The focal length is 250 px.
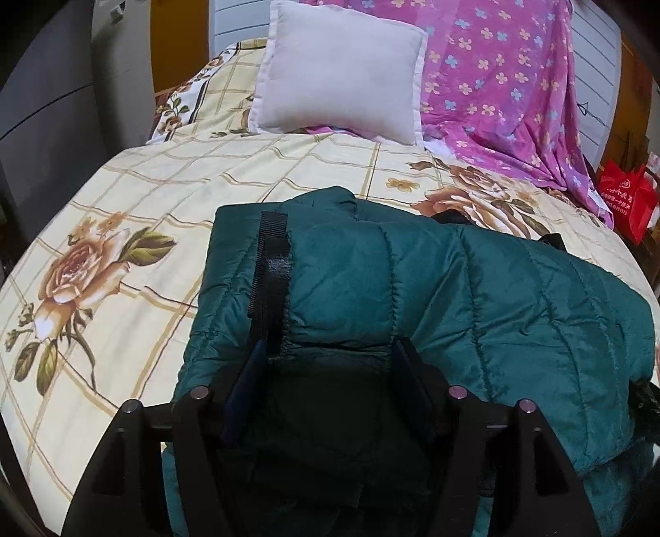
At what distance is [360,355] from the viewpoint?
109mm

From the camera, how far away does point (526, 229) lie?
0.276 meters

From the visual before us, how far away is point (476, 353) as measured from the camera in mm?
96

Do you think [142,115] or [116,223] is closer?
[116,223]

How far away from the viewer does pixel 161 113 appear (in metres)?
0.502

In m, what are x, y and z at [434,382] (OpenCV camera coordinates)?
(0.035, 0.036, 0.075)

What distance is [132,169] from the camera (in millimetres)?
320

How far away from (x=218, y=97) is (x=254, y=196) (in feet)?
1.755

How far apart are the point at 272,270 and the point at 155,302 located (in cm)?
13.8

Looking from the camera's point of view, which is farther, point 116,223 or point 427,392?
point 116,223

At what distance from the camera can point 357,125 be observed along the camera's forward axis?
498 mm

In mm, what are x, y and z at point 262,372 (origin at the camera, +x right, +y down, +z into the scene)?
(-28, 39, 97)

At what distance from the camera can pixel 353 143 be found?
0.421m

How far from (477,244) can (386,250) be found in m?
0.053

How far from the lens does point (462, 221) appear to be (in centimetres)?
21.2

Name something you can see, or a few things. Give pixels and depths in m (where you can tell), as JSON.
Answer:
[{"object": "red bag", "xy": [627, 198]}, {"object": "floral bedspread", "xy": [124, 223], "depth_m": 0.242}, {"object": "white pillow", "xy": [338, 70], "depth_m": 0.412}, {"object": "black strap", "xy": [270, 273], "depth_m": 0.098}, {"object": "purple flowered sheet", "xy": [507, 83]}]

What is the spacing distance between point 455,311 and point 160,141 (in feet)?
2.482
